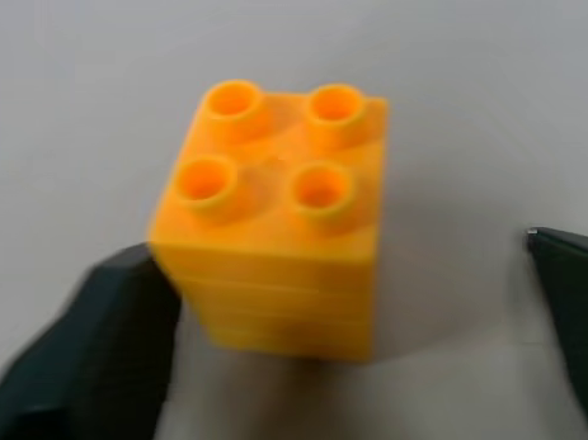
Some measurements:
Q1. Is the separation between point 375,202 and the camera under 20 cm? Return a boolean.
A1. True

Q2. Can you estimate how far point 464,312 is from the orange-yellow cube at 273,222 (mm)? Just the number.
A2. 49

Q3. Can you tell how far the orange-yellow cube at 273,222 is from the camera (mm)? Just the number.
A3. 69

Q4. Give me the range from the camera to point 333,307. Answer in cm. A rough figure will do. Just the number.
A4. 8

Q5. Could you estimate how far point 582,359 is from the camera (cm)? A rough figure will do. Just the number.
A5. 8

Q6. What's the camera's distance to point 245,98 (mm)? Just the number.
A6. 83

